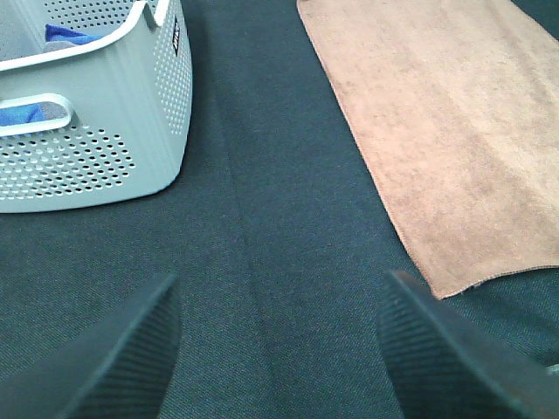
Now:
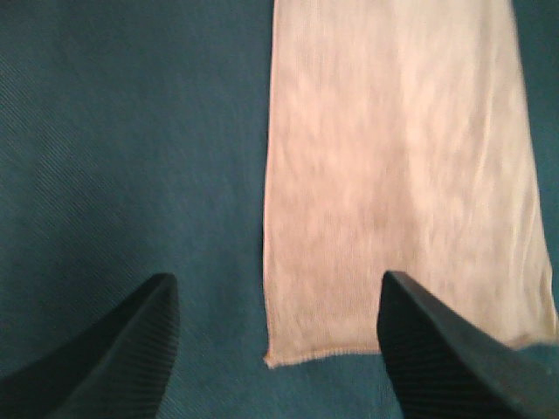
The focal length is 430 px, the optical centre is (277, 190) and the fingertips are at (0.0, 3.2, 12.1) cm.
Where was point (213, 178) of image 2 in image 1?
[344, 206]
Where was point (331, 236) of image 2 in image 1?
[448, 210]
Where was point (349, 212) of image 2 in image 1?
[456, 191]
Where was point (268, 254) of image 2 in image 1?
[403, 237]
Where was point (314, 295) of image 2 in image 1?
[454, 251]
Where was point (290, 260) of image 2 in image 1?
[422, 235]
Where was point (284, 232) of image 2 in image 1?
[409, 220]
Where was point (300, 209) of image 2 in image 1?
[414, 202]
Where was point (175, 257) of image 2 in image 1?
[340, 256]
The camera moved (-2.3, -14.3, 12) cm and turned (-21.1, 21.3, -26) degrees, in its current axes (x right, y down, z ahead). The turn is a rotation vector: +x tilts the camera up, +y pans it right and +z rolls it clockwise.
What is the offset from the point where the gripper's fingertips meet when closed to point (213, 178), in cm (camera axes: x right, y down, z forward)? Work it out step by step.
Same point in image 1: (344, 206)
Lens distortion: small
With the camera's turn undone = (344, 206) rotated by (21.1, -21.3, 26) degrees = (208, 38)
Shift in y = 38 − 178 = -140 px
Pixels from centre = 38 − 190 = -152 px
Depth = (focal length × move down − pixels from centre × move ahead) ÷ shift = (430 × (-14.3) − (-152) × 12) ÷ (-140) = (-6149 − (-1824)) ÷ (-140) = -4325 ÷ (-140) = 30.9 cm
Right of the camera = (x − centre x) × depth ÷ focal length = (213 − 277) × 30.9 ÷ 430 = -4.6 cm
Down from the camera = (y − centre y) × depth ÷ focal length = (178 − 190) × 30.9 ÷ 430 = -0.9 cm
From the fingertips = (right, down, depth) − fingertips = (-4.6, -0.9, 30.9) − (0.0, 3.2, 12.1) = (-4.6, -4.1, 18.8) cm
Between the fingers? no
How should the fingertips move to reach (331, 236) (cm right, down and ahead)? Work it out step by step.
Same point in image 1: (448, 210)
Lens distortion: small
With the camera's turn undone = (448, 210) rotated by (21.1, -21.3, 26) degrees = (296, 91)
Shift in y = 91 − 236 = -145 px
Pixels from centre = 91 − 190 = -99 px
Depth = (focal length × move down − pixels from centre × move ahead) ÷ shift = (430 × (-14.3) − (-99) × 12) ÷ (-145) = (-6149 − (-1188)) ÷ (-145) = -4961 ÷ (-145) = 34.2 cm
Right of the camera = (x − centre x) × depth ÷ focal length = (331 − 277) × 34.2 ÷ 430 = 4.3 cm
Down from the camera = (y − centre y) × depth ÷ focal length = (236 − 190) × 34.2 ÷ 430 = 3.7 cm
From the fingertips = (right, down, depth) − fingertips = (4.3, 3.7, 34.2) − (0.0, 3.2, 12.1) = (4.3, 0.5, 22.1) cm
Between the fingers? no
